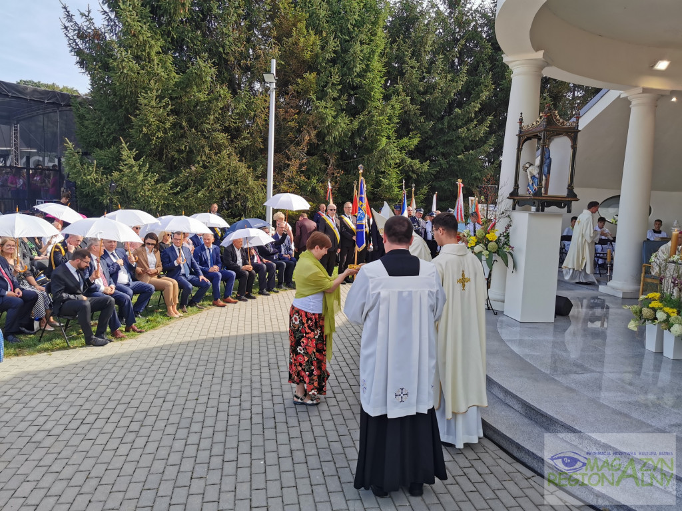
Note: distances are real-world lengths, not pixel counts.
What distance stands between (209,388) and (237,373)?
23.4 inches

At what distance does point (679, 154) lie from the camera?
15.1 metres

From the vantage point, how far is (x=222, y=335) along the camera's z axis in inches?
330

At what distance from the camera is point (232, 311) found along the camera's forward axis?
1021 cm

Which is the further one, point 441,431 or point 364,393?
point 441,431

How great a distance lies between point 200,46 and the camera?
1922 centimetres

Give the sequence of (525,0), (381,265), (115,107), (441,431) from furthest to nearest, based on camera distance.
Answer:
(115,107) > (525,0) > (441,431) > (381,265)

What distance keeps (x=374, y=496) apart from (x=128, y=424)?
8.73ft

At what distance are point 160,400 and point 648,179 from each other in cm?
1029

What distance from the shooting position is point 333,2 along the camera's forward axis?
22922mm

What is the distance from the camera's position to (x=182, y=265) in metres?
9.84

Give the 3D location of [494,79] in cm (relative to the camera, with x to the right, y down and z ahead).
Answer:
(885, -1015, 2927)

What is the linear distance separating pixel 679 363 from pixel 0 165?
20145 millimetres

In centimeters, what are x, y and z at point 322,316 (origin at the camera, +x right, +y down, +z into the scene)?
(-20, 64, 534)

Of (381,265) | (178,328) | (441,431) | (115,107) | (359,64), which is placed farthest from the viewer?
(359,64)

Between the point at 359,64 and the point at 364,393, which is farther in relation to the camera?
the point at 359,64

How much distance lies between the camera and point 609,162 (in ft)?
55.0

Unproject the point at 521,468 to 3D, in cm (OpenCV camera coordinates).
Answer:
(154, 181, 431)

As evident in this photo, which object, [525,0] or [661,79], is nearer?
[525,0]

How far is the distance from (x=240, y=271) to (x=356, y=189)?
405 centimetres

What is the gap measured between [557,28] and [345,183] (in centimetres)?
1473

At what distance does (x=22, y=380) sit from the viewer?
6.15 meters

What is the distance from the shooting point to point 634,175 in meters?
10.6
